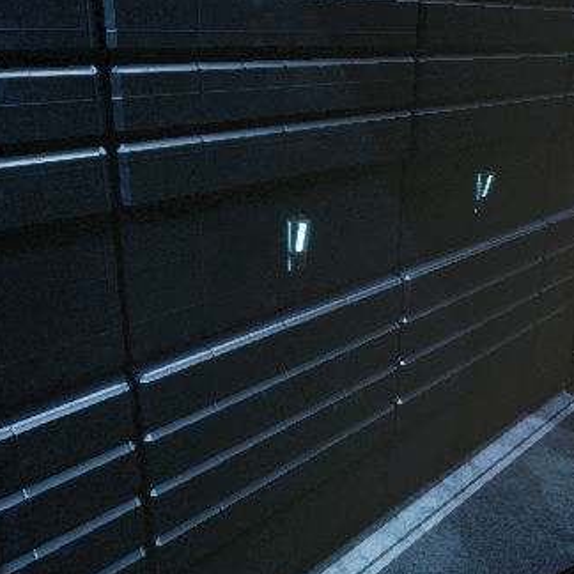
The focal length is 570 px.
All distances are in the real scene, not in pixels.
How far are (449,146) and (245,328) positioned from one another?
556 centimetres

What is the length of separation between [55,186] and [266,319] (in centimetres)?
444

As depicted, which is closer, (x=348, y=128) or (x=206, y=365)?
(x=206, y=365)

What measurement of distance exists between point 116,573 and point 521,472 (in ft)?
36.1

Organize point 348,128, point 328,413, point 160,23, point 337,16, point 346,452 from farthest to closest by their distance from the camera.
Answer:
point 346,452
point 328,413
point 348,128
point 337,16
point 160,23

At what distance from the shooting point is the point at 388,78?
31.6 feet

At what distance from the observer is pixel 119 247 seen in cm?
722

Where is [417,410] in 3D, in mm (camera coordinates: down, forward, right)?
(2657, 13157, 2766)

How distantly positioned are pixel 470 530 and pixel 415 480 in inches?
59.0

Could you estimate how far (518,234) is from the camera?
1444 centimetres

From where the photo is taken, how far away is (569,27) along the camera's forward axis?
13.5 m

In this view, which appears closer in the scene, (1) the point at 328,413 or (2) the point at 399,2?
(2) the point at 399,2

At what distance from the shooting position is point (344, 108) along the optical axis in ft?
29.8

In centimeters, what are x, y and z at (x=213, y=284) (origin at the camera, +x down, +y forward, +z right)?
(-6, 842, -114)

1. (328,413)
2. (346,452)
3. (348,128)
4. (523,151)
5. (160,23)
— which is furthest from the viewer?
(523,151)

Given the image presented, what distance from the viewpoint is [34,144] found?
5.88 metres

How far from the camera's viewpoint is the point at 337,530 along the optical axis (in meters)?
12.6

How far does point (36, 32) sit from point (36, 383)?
163 inches

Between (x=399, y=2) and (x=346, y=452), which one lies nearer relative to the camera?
(x=399, y=2)

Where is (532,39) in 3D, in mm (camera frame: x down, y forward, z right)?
(-5312, 12495, 5142)

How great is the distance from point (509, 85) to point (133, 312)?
943 centimetres

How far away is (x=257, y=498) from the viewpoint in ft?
33.2

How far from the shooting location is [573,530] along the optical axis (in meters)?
13.7
